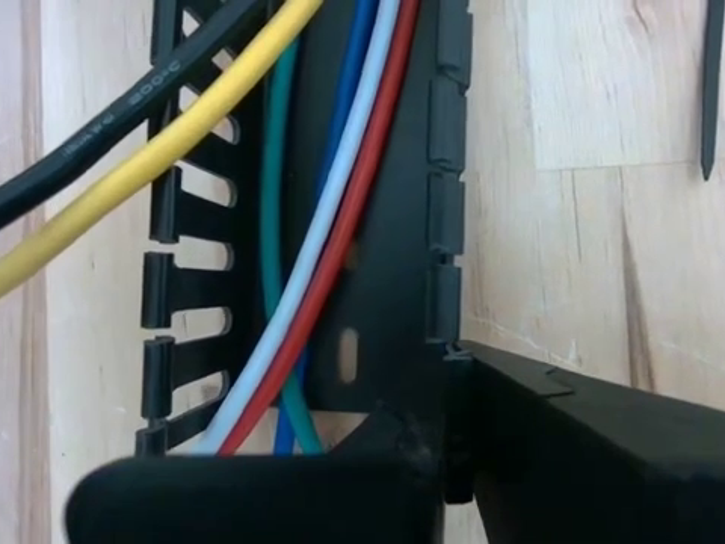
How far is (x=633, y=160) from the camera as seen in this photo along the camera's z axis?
0.11m

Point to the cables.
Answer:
[314, 236]

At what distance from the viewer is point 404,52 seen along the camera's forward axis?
11.5cm

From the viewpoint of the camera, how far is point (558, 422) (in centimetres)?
5.7

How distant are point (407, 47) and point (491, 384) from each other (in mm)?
80

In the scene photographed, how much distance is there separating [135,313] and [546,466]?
0.349ft

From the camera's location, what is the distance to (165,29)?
0.10 m

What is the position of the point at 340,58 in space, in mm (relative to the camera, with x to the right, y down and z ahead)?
(-5, -53, 122)

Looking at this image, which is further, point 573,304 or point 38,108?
point 38,108

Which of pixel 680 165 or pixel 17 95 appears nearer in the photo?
pixel 680 165

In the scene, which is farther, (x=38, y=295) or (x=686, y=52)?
(x=38, y=295)

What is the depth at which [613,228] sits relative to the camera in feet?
0.35

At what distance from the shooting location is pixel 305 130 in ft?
0.41

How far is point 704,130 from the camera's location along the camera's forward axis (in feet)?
0.34

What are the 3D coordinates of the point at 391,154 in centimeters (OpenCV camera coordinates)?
(0.7, -2.8, 11.7)

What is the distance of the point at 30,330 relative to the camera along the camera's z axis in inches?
5.22

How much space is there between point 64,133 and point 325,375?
0.297 ft

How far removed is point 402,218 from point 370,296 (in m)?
0.02
